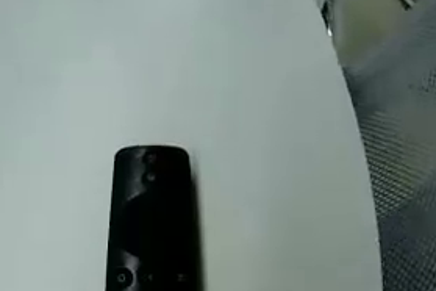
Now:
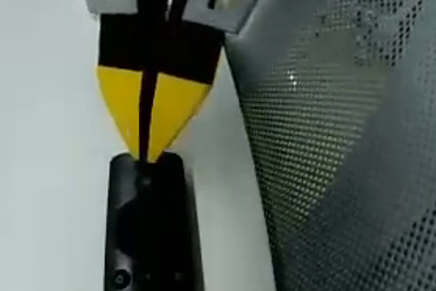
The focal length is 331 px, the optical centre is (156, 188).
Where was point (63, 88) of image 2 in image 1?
[185, 86]
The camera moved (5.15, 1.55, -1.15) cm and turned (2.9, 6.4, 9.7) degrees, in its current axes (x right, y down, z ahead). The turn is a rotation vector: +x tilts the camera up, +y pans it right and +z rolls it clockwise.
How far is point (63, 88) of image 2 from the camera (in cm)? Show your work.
In image 1: (185, 86)
Lens distortion: too large to triangulate
Estimated depth ≈ 22.2 cm
